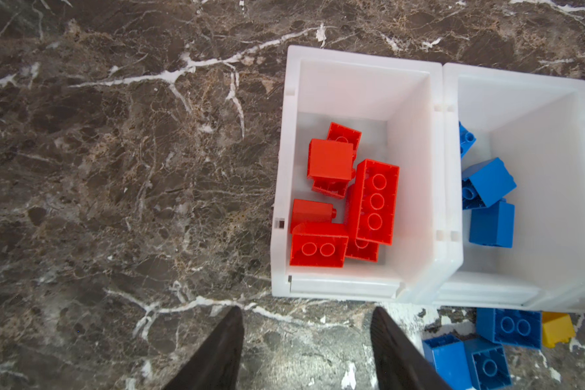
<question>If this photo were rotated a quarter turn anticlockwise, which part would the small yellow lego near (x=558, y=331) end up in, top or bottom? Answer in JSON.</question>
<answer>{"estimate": "top"}</answer>
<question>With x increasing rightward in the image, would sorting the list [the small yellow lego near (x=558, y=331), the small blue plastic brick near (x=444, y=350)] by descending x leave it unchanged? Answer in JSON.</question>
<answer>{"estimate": "yes"}</answer>
